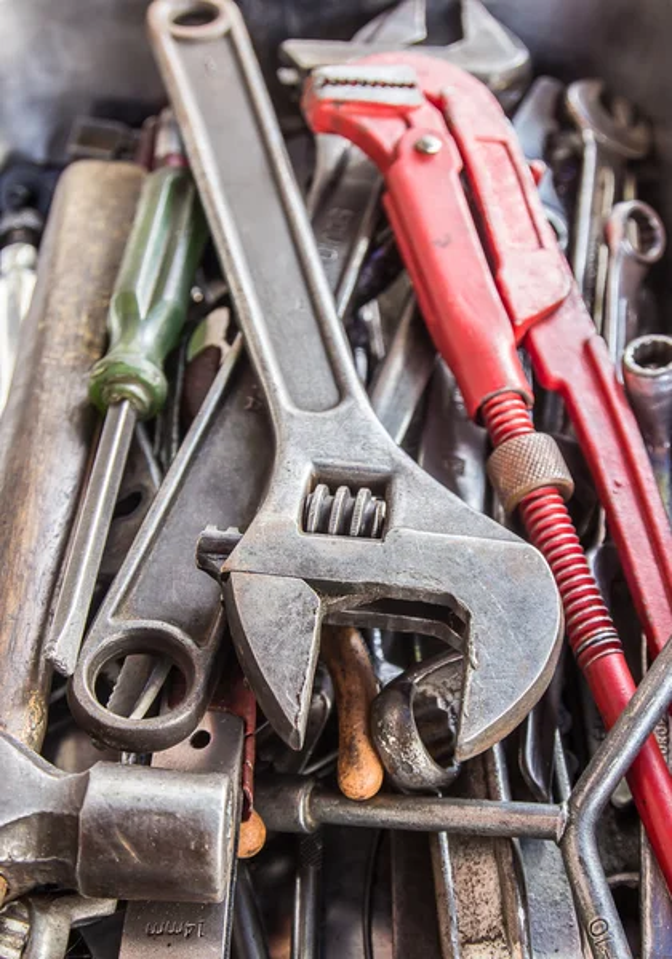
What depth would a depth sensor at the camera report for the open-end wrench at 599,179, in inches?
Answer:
about 24.5 in
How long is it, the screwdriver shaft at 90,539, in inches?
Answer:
about 3.4 in
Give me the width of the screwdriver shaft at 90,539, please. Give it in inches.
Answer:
about 0.4 in
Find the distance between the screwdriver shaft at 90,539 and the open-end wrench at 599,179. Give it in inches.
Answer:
about 11.5 in
